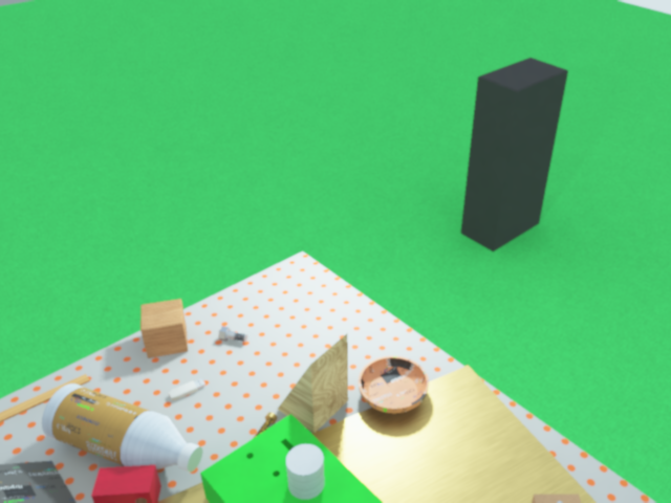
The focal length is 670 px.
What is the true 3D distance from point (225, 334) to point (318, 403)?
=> 22.2 cm
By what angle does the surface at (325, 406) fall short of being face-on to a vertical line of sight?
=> 90 degrees
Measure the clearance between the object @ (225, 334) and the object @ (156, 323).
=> 4.4 cm
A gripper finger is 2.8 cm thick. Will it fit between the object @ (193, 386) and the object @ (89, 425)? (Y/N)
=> Y
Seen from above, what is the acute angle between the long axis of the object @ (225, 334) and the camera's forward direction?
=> 71 degrees
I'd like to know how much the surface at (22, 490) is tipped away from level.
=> 36 degrees
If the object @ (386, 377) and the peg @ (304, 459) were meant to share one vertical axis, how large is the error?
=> 20.2 cm
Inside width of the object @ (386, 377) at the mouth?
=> 8.9 cm
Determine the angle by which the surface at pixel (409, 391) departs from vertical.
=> 90 degrees
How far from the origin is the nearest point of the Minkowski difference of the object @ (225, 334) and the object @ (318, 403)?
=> 12.3 cm
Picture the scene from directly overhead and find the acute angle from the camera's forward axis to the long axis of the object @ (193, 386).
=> 60 degrees
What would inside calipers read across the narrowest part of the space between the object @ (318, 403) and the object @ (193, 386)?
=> 11.0 cm
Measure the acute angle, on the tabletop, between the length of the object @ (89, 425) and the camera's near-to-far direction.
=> 64 degrees
